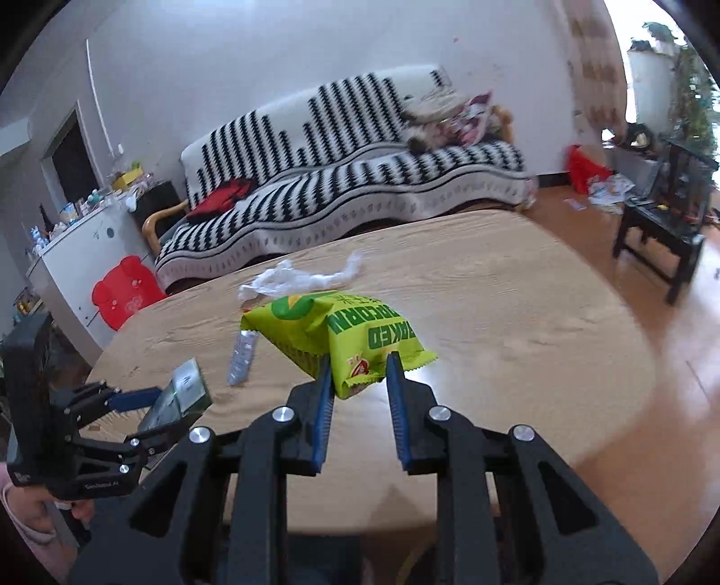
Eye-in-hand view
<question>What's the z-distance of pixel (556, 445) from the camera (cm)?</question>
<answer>17.2 centimeters</answer>
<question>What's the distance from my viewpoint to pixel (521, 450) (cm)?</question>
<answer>5.9 centimeters</answer>
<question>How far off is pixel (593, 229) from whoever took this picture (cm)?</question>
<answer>108.8 centimeters</answer>
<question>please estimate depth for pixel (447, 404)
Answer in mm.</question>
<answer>245 millimeters</answer>
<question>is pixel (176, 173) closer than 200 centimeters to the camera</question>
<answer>yes</answer>
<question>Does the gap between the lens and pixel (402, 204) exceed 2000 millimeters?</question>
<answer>no</answer>
